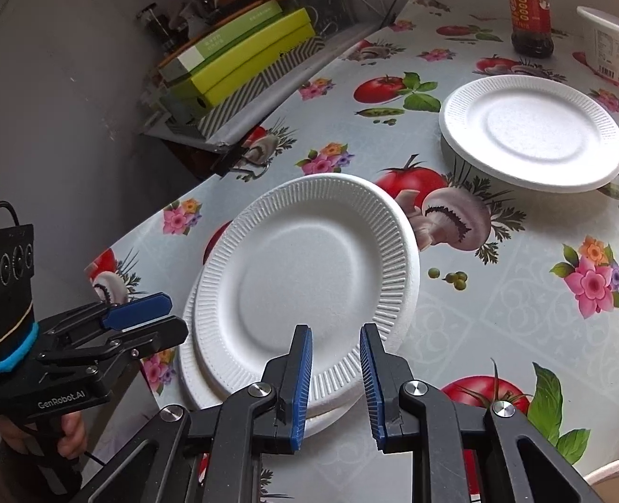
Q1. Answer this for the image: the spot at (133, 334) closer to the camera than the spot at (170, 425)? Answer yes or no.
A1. No

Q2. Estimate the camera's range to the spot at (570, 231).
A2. 13.4 cm

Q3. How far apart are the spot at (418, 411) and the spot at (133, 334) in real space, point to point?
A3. 15.9 cm

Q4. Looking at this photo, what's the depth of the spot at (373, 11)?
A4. 48.8 cm

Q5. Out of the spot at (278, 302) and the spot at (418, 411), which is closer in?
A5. The spot at (418, 411)

